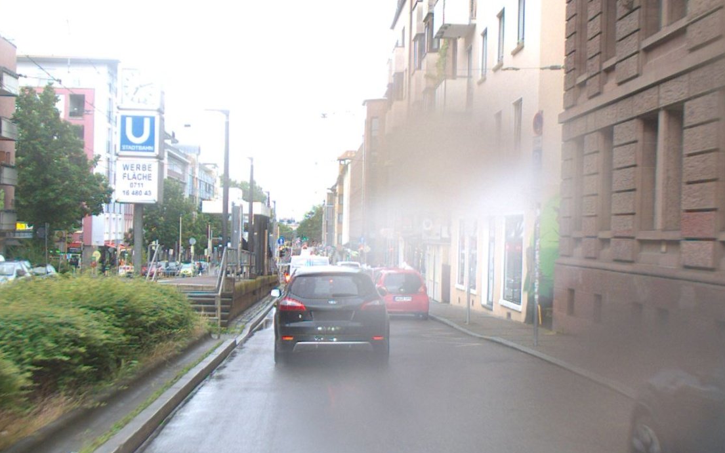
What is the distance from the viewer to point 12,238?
75258 millimetres

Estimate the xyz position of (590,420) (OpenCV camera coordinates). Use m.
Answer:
(2.33, 1.89, 10.83)

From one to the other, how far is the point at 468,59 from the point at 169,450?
3297 centimetres

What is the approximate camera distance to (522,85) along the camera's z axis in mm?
29717

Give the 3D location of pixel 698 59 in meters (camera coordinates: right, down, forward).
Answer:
(4.98, -2.36, 15.87)

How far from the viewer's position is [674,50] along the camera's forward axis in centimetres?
1730

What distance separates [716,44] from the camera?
15162 millimetres

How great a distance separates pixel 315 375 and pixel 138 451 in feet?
22.4

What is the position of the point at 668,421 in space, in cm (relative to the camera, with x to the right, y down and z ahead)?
(184, 112, 637)

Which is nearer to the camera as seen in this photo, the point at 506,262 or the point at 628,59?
the point at 628,59

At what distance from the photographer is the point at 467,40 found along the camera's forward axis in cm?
4045

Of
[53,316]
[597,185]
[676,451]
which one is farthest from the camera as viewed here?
[597,185]

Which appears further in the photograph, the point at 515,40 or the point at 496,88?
the point at 496,88

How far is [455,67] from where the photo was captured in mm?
45730

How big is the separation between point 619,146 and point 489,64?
15628mm

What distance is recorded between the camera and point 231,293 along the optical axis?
82.2 ft

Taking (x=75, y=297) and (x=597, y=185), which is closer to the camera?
(x=75, y=297)

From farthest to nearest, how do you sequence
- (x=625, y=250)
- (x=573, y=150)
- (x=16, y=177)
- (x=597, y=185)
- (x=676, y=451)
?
(x=16, y=177) > (x=573, y=150) > (x=597, y=185) > (x=625, y=250) > (x=676, y=451)

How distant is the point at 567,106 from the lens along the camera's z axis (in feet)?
79.6

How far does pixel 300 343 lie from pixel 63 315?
6.34m

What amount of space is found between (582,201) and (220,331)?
868cm

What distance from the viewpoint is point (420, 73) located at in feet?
175

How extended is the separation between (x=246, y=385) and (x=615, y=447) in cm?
576
